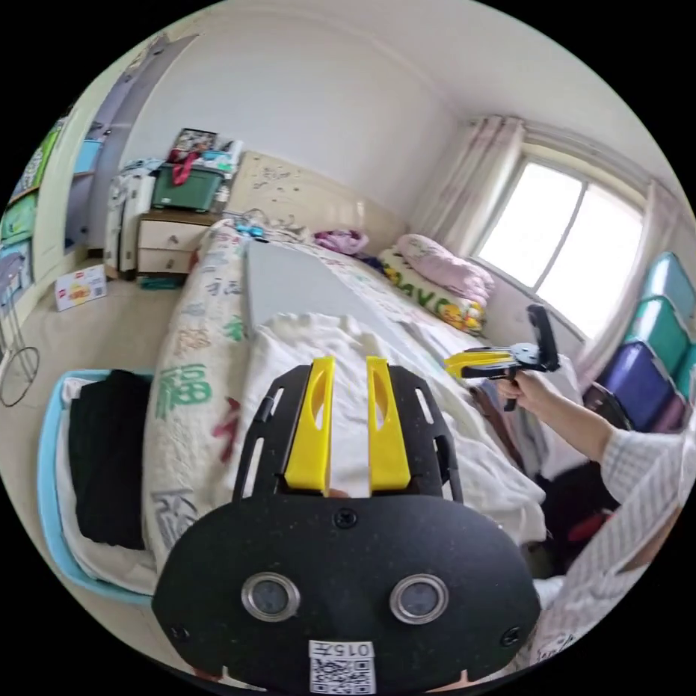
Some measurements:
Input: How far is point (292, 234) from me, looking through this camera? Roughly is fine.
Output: Roughly 1.46 m.
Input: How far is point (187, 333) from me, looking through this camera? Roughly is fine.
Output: Roughly 0.37 m.
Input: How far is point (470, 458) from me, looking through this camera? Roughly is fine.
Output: Roughly 0.35 m.
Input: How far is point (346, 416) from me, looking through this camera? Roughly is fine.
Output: Roughly 0.34 m.
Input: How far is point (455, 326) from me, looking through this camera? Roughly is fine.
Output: Roughly 1.40 m.
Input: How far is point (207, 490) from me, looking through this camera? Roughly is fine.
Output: Roughly 0.17 m.
